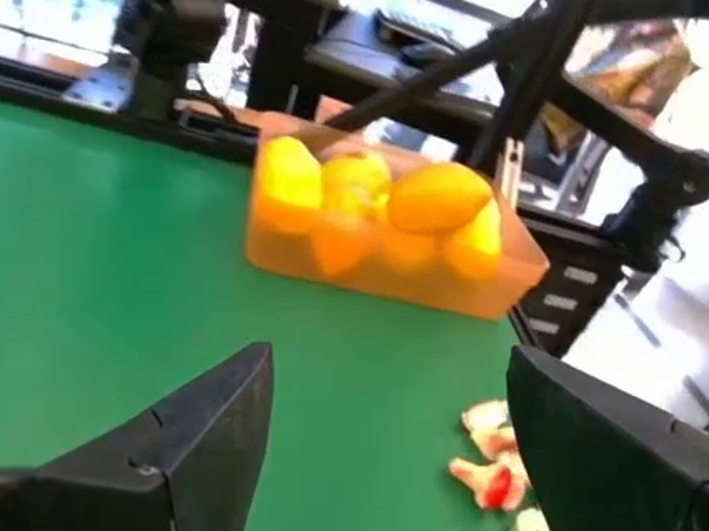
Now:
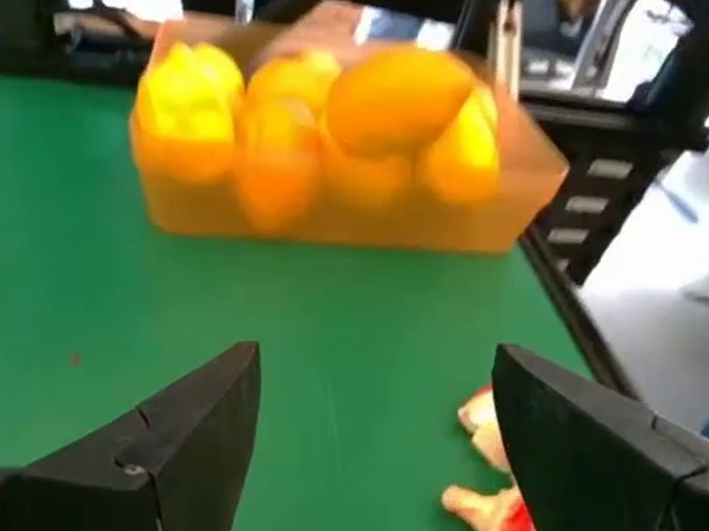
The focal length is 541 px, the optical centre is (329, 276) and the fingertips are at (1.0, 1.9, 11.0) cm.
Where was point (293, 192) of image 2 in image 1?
[353, 251]
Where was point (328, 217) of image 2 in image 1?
[372, 273]
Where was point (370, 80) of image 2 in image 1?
[423, 182]
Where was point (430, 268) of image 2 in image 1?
[441, 324]
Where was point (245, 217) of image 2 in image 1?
[315, 264]
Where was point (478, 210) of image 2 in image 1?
[481, 285]
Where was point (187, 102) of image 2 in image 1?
[296, 178]
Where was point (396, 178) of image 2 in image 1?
[426, 252]
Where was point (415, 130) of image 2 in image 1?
[448, 221]
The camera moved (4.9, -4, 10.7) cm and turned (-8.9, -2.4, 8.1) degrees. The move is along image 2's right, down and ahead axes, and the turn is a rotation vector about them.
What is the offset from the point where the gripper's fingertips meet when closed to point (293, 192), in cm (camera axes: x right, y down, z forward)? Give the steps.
Same point in image 1: (353, 251)
Lens distortion: small
With the camera's turn undone = (353, 251) rotated by (8.9, 2.4, -8.1) degrees = (367, 161)
Disparity in x = 367 - 293 = 74 px
Pixels from centre = 367 - 329 = 38 px
Depth = (focal length * move right - pixels from centre * move ahead) / disparity = (541 * 4.9 - 38 * 10.7) / 74 = (2650.9 - 406.6) / 74 = 2244.3 / 74 = 30.3 cm
Right of the camera = (x - centre x) * depth / focal length = (293 - 329) * 30.3 / 541 = -2.0 cm
Down from the camera = (y - centre y) * depth / focal length = (192 - 276) * 30.3 / 541 = -4.7 cm
From the fingertips = (right, down, depth) - fingertips = (-2.0, -4.7, 30.3) - (1.0, 1.9, 11.0) = (-3.0, -6.6, 19.3) cm
Would the fingertips close on that exact spot? no
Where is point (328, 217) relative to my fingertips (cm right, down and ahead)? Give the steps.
Same point in image 1: (372, 273)
Lens distortion: small
With the camera's turn undone = (372, 273) rotated by (8.9, 2.4, -8.1) degrees = (389, 180)
Disparity in x = 389 - 328 = 61 px
Pixels from centre = 389 - 329 = 60 px
Depth = (focal length * move right - pixels from centre * move ahead) / disparity = (541 * 4.9 - 60 * 10.7) / 61 = (2650.9 - 642) / 61 = 2008.9 / 61 = 32.9 cm
Right of the camera = (x - centre x) * depth / focal length = (328 - 329) * 32.9 / 541 = -0.1 cm
Down from the camera = (y - centre y) * depth / focal length = (217 - 276) * 32.9 / 541 = -3.6 cm
From the fingertips = (right, down, depth) - fingertips = (-0.1, -3.6, 32.9) - (1.0, 1.9, 11.0) = (-1.1, -5.5, 21.9) cm
Would the fingertips close on that exact spot? no
